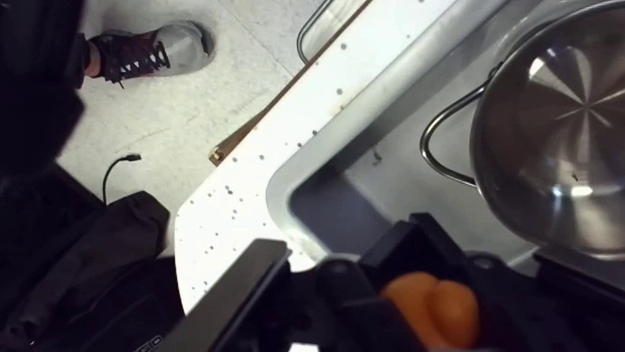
Along the camera's viewing axis, the pot at [608, 127] is 23.9 centimetres out.
Between the spot at [257, 97] and the spot at [396, 143], the one that comes first in depth is the spot at [396, 143].
In this image, the depth of the spot at [301, 214] is roughly 28.7 centimetres.
The direct distance between the pot at [608, 127] and the spot at [598, 317] works out to 16.9 centimetres.
The spot at [197, 73] has a depth from the camera of 92.5 centimetres.
The distance between the lens and the spot at [381, 315] is 9.7 centimetres.
The spot at [113, 83] sits 100.7 centimetres from the camera.
